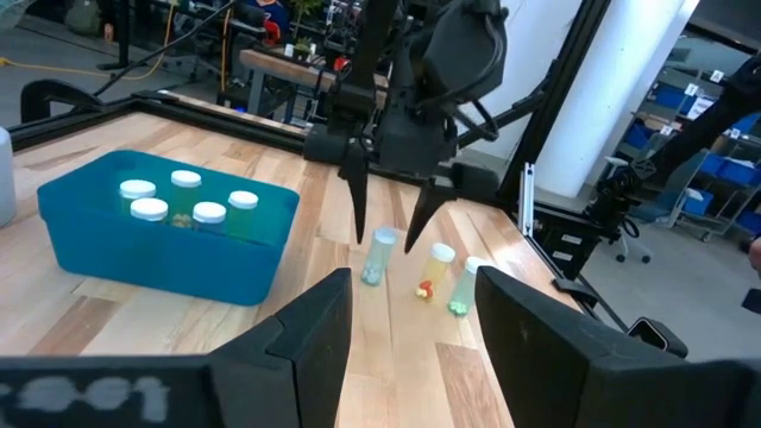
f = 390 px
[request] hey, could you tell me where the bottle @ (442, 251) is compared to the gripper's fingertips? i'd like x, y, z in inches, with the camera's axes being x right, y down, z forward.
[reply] [2.1, 0.7, 11.9]
